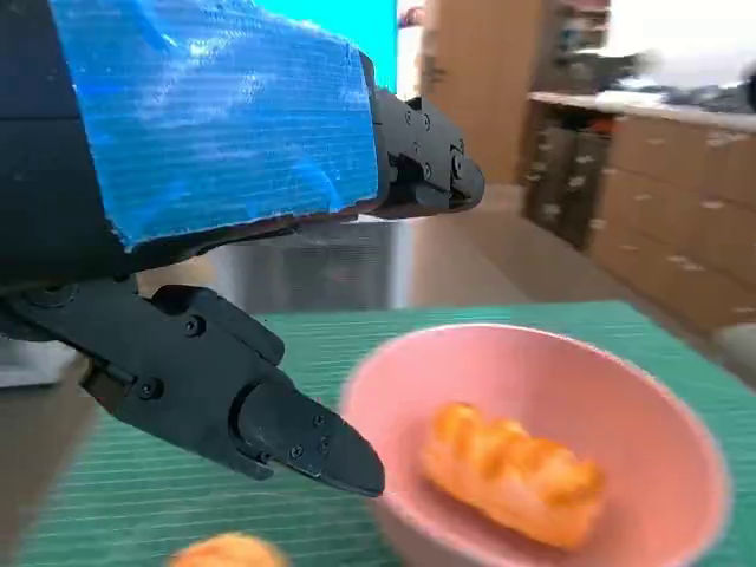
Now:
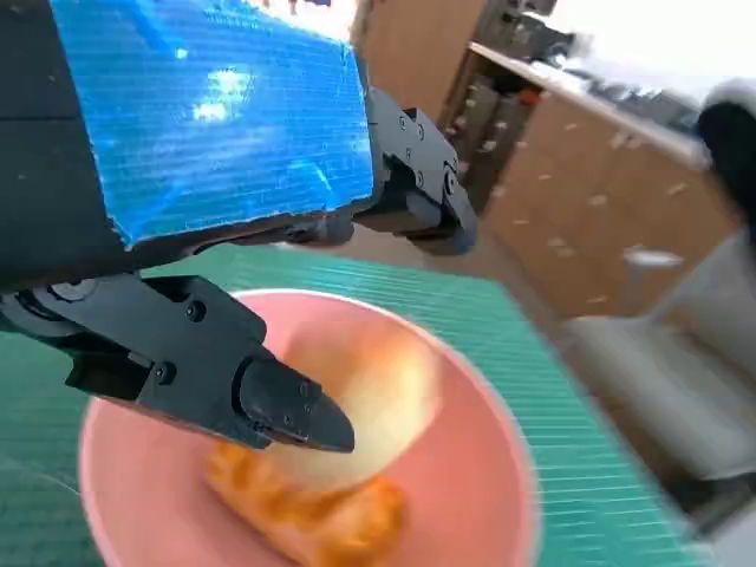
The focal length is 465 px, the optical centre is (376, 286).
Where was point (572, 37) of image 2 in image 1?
[634, 58]
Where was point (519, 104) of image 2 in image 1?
[597, 135]
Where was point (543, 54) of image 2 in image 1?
[609, 82]
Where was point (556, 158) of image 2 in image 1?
[651, 176]
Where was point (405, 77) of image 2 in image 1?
[475, 141]
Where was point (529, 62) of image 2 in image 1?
[596, 93]
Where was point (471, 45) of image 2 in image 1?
[532, 95]
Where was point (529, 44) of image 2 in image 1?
[592, 77]
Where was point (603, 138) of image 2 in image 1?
[697, 143]
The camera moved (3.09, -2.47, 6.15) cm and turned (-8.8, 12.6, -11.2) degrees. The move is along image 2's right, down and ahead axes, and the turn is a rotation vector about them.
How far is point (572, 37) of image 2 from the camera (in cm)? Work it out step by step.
Same point in image 1: (634, 58)
Lens distortion: small
Without the rotation = (634, 58) rotated by (8.8, -12.6, 11.2) degrees = (571, 37)
Parallax in x = 571 - 572 = -1 px, too small to triangulate
Depth by eye ≈ 266.4 cm
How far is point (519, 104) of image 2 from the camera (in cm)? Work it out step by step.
Same point in image 1: (597, 135)
Lens distortion: small
Without the rotation = (597, 135) rotated by (8.8, -12.6, 11.2) degrees = (521, 104)
Parallax in x = 521 - 519 = 2 px, too small to triangulate
Depth by eye ≈ 266.2 cm
